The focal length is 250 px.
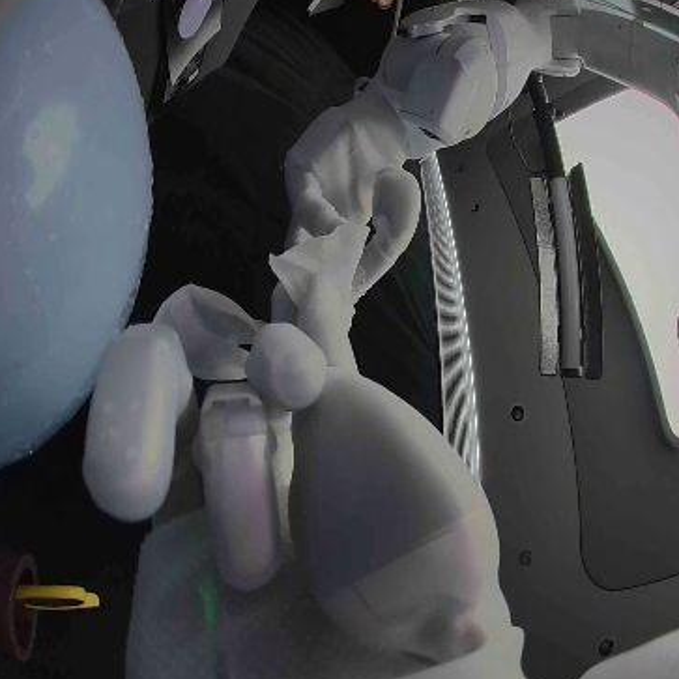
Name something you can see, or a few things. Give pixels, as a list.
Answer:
- balloon (21, 231)
- mask (326, 274)

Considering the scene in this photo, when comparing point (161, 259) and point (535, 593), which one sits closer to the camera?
point (161, 259)

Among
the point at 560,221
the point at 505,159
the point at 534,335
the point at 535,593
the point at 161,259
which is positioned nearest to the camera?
the point at 560,221

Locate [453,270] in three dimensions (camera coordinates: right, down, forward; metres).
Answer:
(0.880, -0.439, 1.806)

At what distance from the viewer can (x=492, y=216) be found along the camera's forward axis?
1.678m

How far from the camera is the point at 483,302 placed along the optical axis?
154.0 cm

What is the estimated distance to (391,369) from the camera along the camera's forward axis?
1.214 m

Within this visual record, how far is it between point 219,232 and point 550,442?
162.4 centimetres

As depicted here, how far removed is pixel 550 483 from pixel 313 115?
2.055 metres

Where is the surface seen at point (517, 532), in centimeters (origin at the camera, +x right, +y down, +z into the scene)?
(90.8, 77.3, 93.2)

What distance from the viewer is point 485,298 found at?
5.059ft

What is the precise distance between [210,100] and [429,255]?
1.780m

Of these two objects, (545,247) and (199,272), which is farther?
(199,272)

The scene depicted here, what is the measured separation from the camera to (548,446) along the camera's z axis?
968mm

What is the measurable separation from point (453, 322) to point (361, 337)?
0.908 meters

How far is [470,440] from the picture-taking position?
1305mm

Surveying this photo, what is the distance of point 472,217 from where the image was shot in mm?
1831

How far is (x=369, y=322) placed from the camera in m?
1.166
